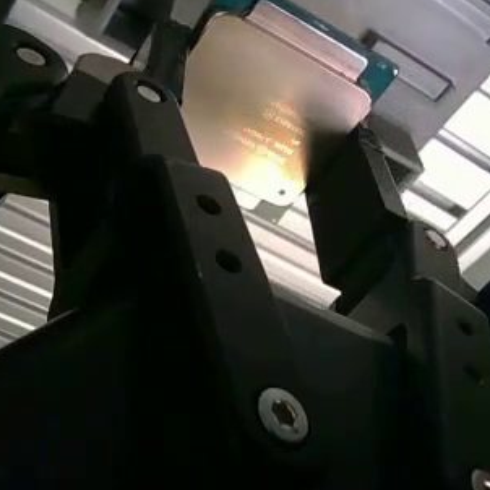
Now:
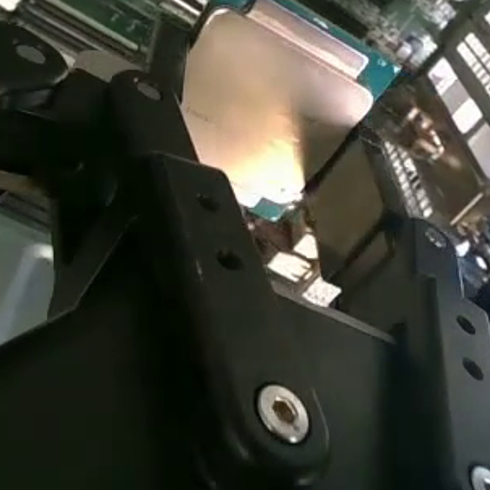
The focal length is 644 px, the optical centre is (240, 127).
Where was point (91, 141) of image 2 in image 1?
on the gripper
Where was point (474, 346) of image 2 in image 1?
on the gripper
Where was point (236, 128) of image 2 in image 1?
moved
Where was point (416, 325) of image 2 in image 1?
on the gripper
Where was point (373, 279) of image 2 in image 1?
on the gripper
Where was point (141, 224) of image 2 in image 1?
on the gripper
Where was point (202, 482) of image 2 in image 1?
on the gripper
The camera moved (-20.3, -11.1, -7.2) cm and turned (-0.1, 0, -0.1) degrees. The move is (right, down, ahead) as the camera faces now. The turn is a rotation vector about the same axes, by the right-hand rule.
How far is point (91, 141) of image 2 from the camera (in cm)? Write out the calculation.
Same point in image 1: it moves with the camera, so can't triangulate
Estimated depth ~ 10.8 cm
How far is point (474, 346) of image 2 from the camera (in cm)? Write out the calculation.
Same point in image 1: it moves with the camera, so can't triangulate
Estimated depth ~ 8.7 cm
